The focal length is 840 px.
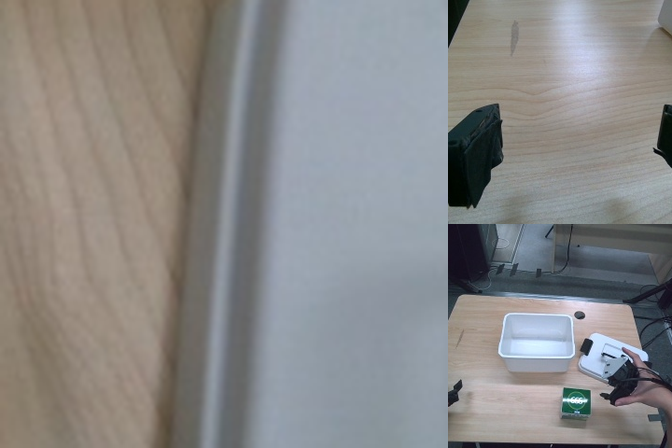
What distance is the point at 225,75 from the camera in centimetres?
19.9

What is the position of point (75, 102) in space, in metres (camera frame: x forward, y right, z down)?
(0.197, -0.035, -0.029)

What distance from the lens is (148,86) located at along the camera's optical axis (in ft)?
0.672

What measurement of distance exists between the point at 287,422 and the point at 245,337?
0.019 meters

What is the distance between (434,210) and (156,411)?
77 millimetres

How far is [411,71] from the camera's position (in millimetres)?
201

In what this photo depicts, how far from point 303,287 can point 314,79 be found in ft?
0.149

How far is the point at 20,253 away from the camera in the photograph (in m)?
0.187

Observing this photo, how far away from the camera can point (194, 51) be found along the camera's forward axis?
0.211m

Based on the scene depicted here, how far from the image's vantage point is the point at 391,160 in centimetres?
19.6

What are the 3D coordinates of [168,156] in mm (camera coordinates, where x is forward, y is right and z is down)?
(205, -14, -16)

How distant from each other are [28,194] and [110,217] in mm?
20

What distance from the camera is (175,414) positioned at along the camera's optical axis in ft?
0.642

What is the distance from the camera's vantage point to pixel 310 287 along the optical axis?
0.606 feet

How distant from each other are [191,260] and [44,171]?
40 millimetres

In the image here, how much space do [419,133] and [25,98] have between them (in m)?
0.089

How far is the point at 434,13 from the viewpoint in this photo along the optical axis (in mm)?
206

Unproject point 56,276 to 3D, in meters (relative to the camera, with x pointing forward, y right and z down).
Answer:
(0.190, -0.039, 0.012)
